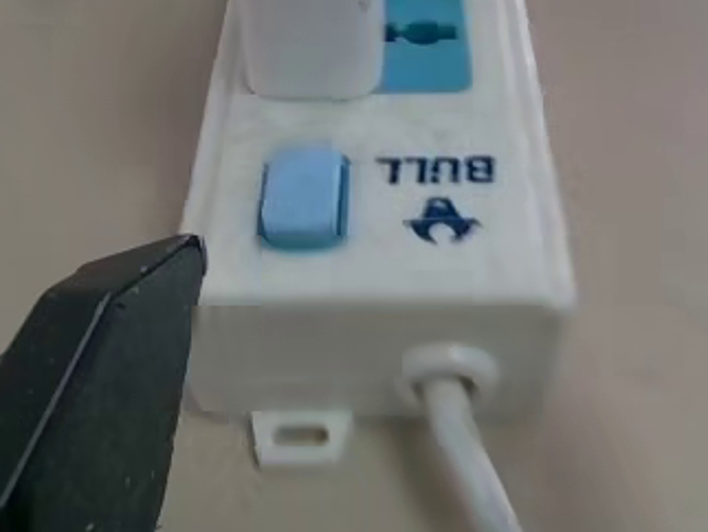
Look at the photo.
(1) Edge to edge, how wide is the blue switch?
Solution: 13 millimetres.
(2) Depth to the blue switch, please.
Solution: 125 millimetres.
